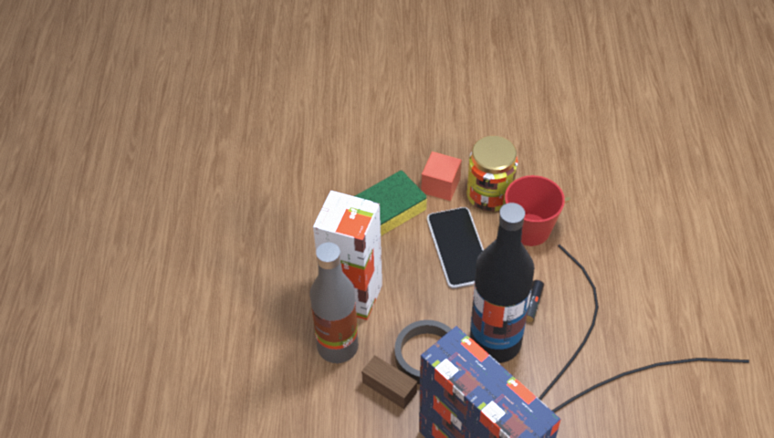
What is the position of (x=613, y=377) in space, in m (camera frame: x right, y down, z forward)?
(0.317, 0.221, 1.459)

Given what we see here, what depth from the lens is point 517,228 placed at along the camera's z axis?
49.88 inches

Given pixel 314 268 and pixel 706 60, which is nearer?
pixel 314 268

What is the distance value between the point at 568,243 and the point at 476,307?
27.1 cm

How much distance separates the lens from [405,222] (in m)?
1.636

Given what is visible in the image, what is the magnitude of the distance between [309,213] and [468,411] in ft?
1.714

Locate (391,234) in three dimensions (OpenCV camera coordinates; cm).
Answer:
(0.6, 2.3, 162.2)

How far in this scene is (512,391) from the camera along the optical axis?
1222 mm

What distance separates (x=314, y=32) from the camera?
6.240ft

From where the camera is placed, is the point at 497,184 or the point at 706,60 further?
the point at 706,60

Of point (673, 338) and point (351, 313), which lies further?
point (673, 338)

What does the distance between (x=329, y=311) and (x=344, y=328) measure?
0.053 m

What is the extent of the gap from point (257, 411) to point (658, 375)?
1.844ft

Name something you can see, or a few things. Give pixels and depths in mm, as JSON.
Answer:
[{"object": "box", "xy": [354, 244], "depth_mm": 1382}]

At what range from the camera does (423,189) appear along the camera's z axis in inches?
65.34

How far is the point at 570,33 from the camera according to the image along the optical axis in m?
1.890

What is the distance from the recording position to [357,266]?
142.3cm

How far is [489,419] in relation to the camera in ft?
3.943
